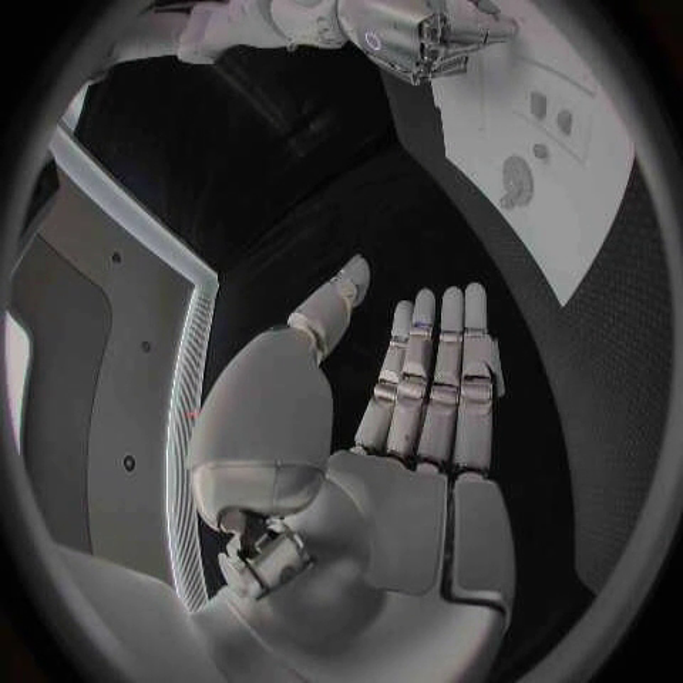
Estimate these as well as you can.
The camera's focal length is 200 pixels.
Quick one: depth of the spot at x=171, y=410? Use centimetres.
73.3
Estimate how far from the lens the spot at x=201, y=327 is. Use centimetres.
96.1
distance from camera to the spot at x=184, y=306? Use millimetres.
882
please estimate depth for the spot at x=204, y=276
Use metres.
1.021
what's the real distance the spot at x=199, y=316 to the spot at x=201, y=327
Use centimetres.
5.7
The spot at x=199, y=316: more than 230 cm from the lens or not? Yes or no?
No.
